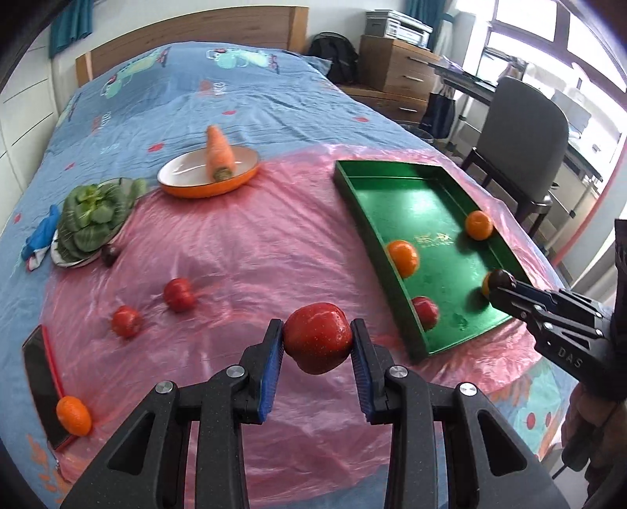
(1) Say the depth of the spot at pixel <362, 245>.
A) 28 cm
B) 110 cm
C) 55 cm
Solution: A
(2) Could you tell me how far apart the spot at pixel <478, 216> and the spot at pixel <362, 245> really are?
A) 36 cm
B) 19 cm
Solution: B
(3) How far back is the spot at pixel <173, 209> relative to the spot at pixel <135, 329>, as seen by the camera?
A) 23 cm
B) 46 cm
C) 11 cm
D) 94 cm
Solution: C
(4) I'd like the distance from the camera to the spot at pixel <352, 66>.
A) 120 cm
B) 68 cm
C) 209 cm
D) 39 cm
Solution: A
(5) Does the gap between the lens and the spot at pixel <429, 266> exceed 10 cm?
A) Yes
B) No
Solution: A
